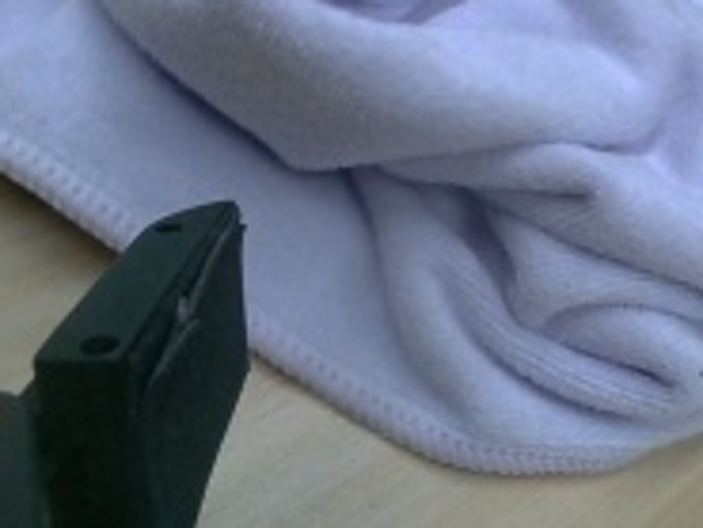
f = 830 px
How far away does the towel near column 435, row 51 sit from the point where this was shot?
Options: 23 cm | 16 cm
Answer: 16 cm
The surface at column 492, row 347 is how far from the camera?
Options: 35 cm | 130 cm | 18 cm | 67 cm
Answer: 18 cm
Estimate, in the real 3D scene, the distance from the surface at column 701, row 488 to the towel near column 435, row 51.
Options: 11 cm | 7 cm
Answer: 11 cm
